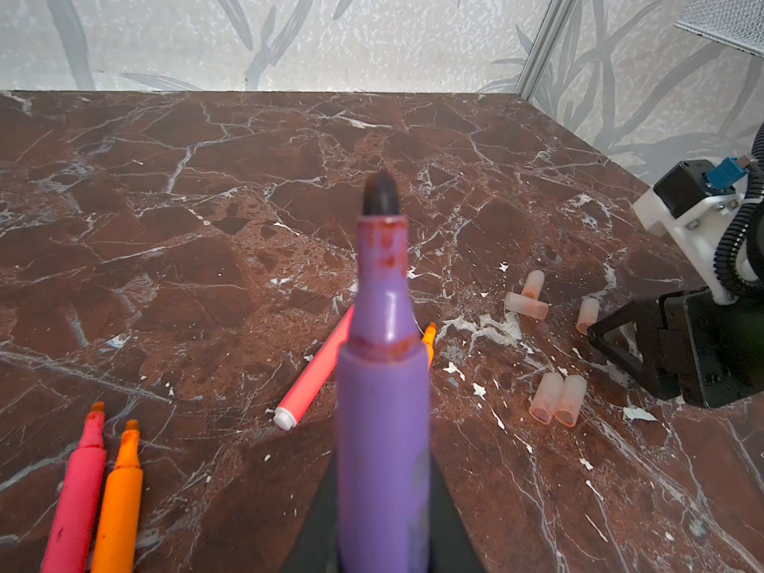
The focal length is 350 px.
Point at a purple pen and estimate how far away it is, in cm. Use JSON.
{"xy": [399, 467], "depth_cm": 5.7}
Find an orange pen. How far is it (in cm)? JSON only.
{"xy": [122, 494], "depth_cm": 16.9}
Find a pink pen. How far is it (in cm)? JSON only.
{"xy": [66, 553], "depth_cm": 15.1}
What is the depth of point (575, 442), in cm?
25.1
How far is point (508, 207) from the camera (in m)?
0.448
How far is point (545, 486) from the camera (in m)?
0.227
